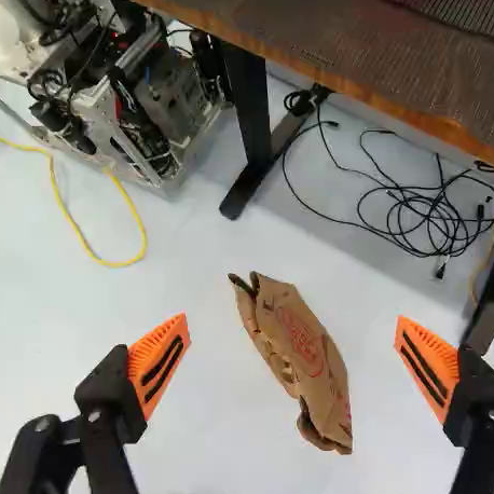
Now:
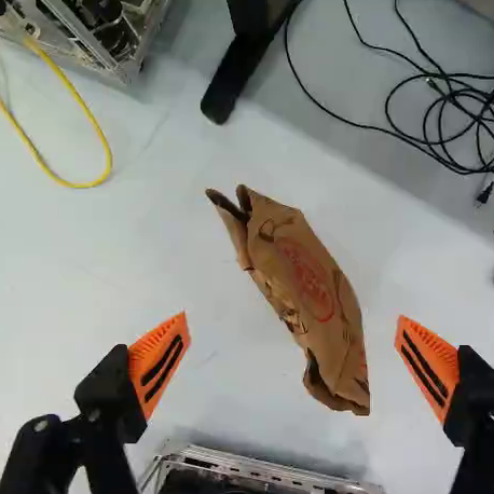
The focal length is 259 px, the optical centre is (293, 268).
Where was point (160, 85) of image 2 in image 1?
[189, 193]
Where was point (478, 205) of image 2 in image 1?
[436, 280]
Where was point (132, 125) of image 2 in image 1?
[164, 220]
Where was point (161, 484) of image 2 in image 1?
out of view
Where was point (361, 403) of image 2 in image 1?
[345, 444]
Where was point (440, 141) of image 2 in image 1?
[401, 233]
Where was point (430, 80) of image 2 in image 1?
[389, 191]
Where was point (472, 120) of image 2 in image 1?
[423, 218]
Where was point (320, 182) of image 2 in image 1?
[310, 263]
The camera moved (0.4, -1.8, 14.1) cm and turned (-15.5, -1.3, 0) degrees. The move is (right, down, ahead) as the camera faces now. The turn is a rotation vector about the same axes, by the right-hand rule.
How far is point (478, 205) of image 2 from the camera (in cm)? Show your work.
In image 1: (436, 280)
Lens distortion: small
Corrected for the turn = (436, 280) rotated by (15.5, 1.3, 0) degrees = (447, 209)
Parallax in x = 447 - 478 = -31 px
Pixels from centre = 447 - 293 = 154 px
Depth = (focal length × move right - pixels from centre × move ahead) / parallax = (259 × 0.4 - 154 × 14.1) / (-31) = (103.6 - 2171.4) / (-31) = -2067.8 / (-31) = 66.7 cm
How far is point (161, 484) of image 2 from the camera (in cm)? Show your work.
In image 1: out of view, so can't triangulate
Estimated depth ≈ 56.2 cm
